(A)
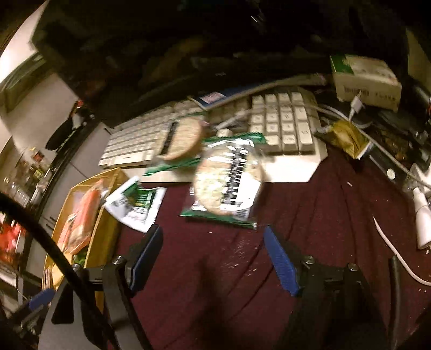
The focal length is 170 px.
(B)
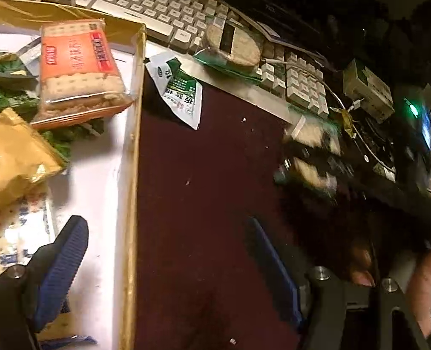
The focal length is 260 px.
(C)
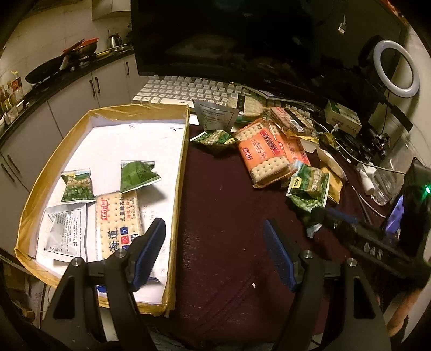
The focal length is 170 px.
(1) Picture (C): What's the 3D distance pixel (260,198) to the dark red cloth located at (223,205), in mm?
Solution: 51 mm
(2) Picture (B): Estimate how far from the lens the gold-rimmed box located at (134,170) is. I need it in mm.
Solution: 146 mm
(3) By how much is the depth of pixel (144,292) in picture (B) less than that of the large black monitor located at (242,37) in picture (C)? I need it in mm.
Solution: 115 mm
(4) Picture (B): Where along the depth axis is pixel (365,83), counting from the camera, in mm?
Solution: 364 mm
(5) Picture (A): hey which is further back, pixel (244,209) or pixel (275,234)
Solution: Pixel (244,209)
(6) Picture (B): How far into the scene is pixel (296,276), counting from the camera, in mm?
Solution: 80 mm
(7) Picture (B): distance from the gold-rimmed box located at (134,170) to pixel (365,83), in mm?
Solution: 399 mm
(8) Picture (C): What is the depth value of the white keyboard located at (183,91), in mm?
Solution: 335 mm
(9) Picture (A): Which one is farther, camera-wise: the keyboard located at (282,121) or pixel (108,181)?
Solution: Pixel (108,181)
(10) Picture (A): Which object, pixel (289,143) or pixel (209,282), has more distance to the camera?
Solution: Pixel (289,143)
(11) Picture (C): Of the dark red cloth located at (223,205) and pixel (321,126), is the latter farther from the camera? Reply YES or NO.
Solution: YES
